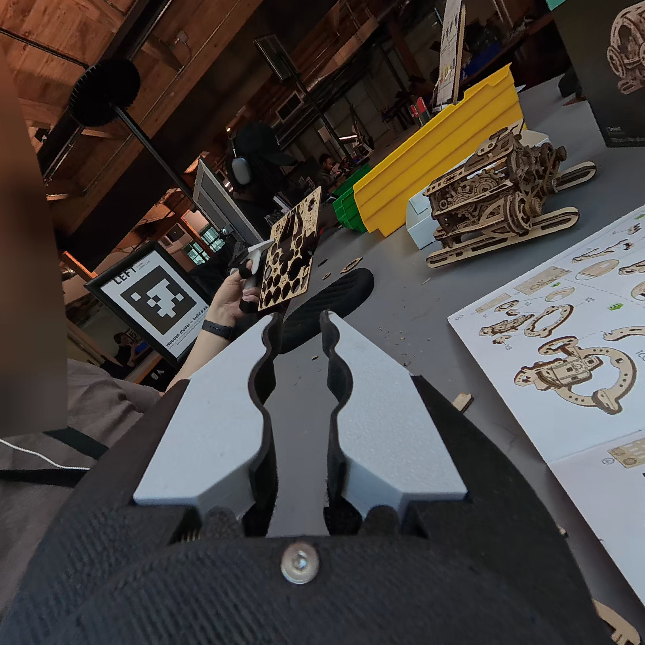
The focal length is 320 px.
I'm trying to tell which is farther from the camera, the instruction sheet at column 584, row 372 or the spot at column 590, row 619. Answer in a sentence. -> That would be the instruction sheet at column 584, row 372.
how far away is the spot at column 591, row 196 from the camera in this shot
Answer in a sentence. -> The depth is 28.6cm.
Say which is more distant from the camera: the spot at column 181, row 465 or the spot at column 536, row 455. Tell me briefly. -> Probably the spot at column 536, row 455.
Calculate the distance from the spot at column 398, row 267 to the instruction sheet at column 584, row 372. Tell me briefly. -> Roughly 32.8cm in a straight line.
